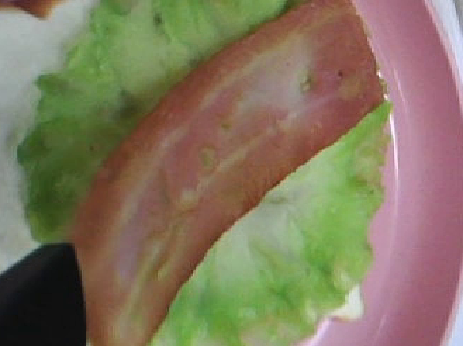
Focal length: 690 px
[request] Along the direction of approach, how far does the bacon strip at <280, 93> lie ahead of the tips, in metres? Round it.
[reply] 0.08
